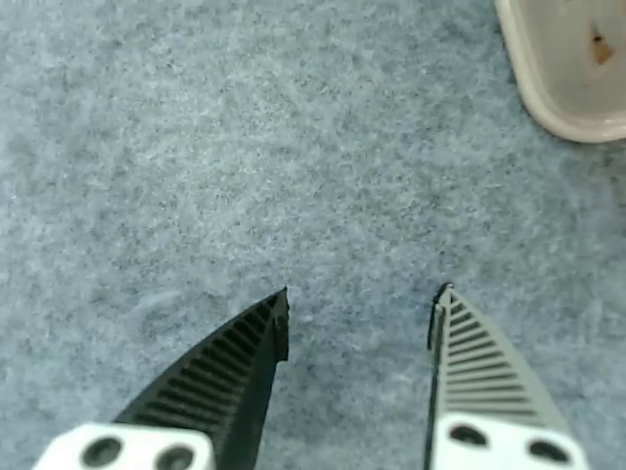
measured depth of the point at [574, 252]: 0.12 m
the point at [367, 141] distance from viewpoint: 0.13 m
further back: the point at [164, 442] or the point at [238, 276]: the point at [238, 276]
nearest pick (the point at [135, 30], the point at [565, 84]): the point at [565, 84]
the point at [214, 30] camera distance: 0.14 m
d(the point at [164, 442], the point at [574, 252]): 0.11 m
spatial distance the point at [135, 30] to the point at [565, 84]: 0.13 m
the point at [214, 30] / the point at [367, 141] distance: 0.06 m
